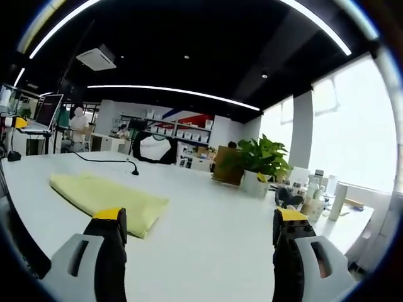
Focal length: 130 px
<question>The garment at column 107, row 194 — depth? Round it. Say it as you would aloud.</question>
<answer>Thirty-one centimetres.</answer>
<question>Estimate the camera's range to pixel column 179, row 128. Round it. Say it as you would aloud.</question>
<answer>Five hundred thirty-three centimetres.</answer>
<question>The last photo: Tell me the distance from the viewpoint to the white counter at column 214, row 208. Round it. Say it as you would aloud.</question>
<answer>Forty-four centimetres.</answer>
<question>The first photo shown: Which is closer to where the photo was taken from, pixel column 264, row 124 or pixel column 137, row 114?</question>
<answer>Pixel column 264, row 124.</answer>
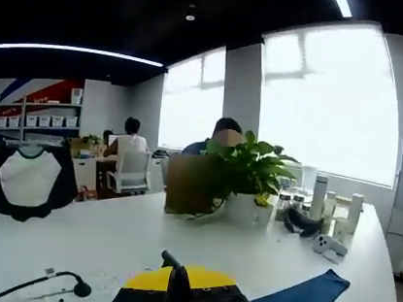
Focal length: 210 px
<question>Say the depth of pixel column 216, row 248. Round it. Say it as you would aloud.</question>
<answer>Fifty-six centimetres.</answer>
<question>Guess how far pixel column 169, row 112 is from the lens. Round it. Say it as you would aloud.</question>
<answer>Four hundred nine centimetres.</answer>
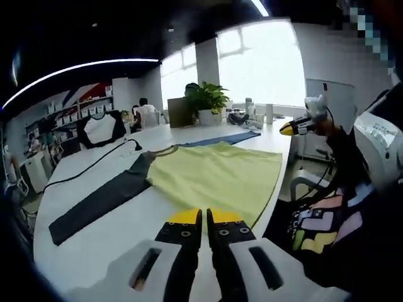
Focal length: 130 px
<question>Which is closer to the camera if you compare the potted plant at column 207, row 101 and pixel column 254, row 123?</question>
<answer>Pixel column 254, row 123.</answer>
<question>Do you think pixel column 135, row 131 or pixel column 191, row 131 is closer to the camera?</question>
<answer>Pixel column 191, row 131.</answer>
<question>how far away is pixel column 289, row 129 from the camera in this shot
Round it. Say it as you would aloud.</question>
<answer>Thirty-eight centimetres.</answer>
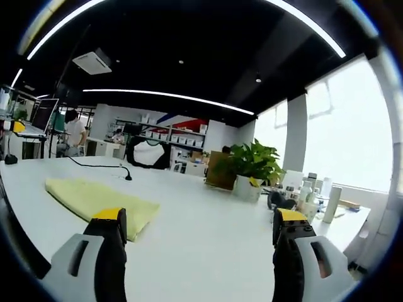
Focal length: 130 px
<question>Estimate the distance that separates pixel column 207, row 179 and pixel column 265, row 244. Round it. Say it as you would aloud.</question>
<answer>Seventy-three centimetres.</answer>
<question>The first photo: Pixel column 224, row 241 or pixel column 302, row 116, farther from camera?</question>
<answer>Pixel column 302, row 116.</answer>
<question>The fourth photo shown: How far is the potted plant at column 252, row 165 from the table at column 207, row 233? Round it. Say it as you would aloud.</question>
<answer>Fifty centimetres.</answer>
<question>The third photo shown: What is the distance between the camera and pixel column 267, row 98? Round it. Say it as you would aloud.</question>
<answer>Two hundred fifteen centimetres.</answer>
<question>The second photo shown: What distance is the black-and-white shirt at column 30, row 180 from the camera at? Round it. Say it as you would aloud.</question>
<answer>Sixty-seven centimetres.</answer>
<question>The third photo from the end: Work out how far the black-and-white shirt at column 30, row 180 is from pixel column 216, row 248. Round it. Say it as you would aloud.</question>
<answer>Eighty-four centimetres.</answer>
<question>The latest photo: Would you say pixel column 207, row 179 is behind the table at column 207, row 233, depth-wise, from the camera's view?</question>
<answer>Yes.</answer>
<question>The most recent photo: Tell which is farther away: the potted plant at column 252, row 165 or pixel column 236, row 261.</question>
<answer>The potted plant at column 252, row 165.</answer>
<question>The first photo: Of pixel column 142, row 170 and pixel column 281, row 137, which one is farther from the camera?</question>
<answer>Pixel column 281, row 137.</answer>
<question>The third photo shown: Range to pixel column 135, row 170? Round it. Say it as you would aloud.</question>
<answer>Thirty-seven centimetres.</answer>
